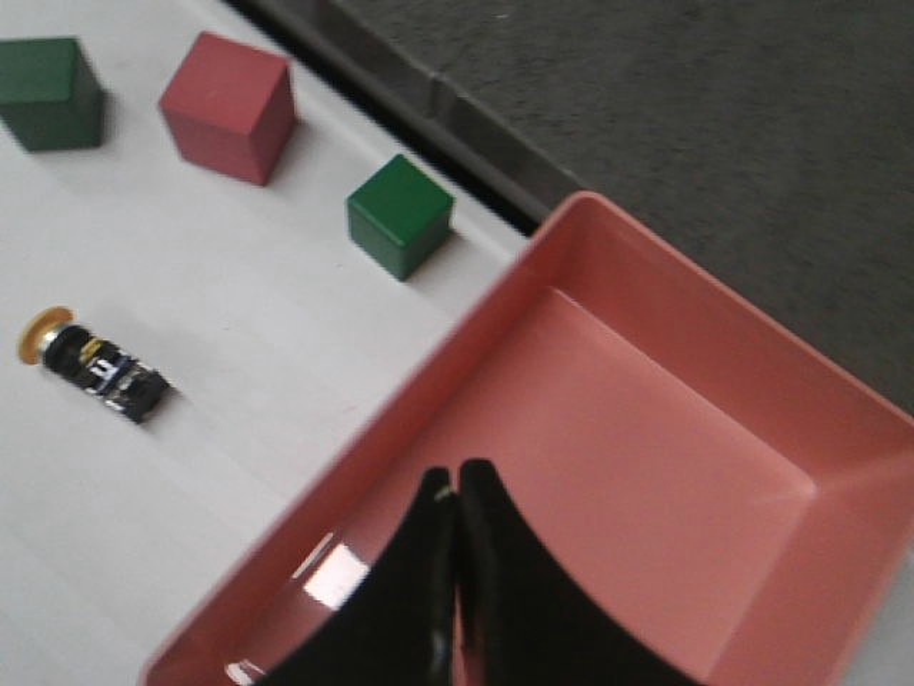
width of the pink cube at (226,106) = 8.4 centimetres
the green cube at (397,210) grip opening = 6.2 centimetres
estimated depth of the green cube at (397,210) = 42.5 centimetres
